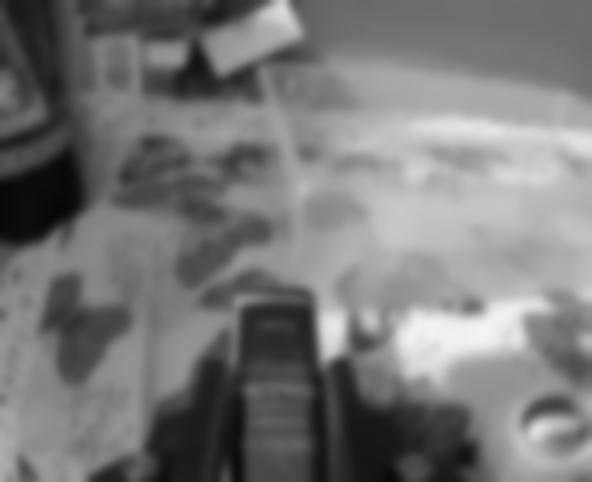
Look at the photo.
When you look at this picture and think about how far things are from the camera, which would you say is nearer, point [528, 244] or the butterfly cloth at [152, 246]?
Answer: Point [528, 244].
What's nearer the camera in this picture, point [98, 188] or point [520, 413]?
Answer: That would be point [520, 413].
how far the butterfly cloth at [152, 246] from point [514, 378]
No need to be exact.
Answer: Just about 20 cm.
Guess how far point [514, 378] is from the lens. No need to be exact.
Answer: I'd estimate 21 cm.
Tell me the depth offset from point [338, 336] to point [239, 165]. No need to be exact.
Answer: That's about 11 cm.
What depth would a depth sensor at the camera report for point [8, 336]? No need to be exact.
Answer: Somewhere near 20 cm.
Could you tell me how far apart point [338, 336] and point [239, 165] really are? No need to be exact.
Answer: About 16 cm apart.
